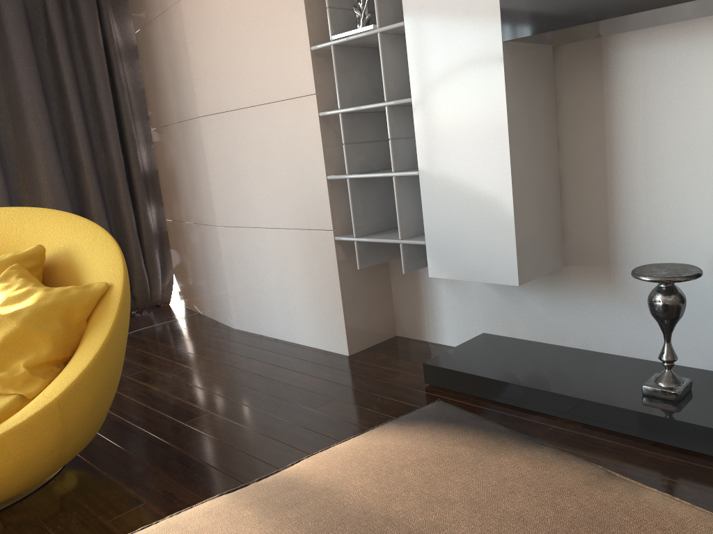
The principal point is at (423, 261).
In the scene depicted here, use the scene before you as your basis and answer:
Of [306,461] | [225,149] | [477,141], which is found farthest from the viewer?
[225,149]

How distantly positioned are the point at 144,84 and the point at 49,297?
2860mm

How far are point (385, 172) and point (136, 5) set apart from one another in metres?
2.75

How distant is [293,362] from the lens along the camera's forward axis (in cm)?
334

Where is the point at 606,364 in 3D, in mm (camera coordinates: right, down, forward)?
(779, 443, 2609)

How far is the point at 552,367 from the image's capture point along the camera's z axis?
2.64 metres

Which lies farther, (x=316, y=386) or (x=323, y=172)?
(x=323, y=172)

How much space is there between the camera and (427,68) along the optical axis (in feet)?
8.49

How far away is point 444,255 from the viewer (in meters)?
2.74

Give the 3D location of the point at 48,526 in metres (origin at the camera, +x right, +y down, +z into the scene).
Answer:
(-1.23, 0.87, 2.00)

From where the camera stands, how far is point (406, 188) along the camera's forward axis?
291 cm

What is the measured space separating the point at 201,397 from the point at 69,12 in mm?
2984

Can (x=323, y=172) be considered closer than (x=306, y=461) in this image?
No

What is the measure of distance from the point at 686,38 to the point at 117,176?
387 centimetres

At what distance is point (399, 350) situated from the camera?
337cm

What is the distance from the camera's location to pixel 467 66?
245cm

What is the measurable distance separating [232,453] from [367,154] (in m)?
1.57

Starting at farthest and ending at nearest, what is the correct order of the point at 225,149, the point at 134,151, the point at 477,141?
the point at 134,151, the point at 225,149, the point at 477,141

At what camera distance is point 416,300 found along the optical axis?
11.4 ft

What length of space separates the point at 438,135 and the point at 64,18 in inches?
123

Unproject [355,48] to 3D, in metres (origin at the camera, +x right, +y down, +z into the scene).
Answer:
(-0.34, -1.06, 3.04)

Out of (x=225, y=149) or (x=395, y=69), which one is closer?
(x=395, y=69)

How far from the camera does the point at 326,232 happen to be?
128 inches
